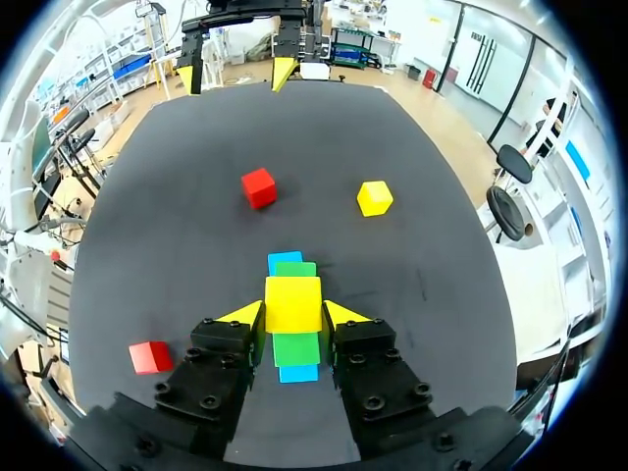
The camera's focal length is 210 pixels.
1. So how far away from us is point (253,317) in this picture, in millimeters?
Around 89 millimeters.
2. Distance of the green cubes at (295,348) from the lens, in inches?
Estimated at 4.7 inches.
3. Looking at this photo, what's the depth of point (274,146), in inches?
Approximately 11.9 inches.
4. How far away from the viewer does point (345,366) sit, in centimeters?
I'd estimate 6.3 centimeters.
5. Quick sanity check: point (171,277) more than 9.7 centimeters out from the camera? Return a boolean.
true
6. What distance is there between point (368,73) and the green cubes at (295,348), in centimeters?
391.9 centimeters
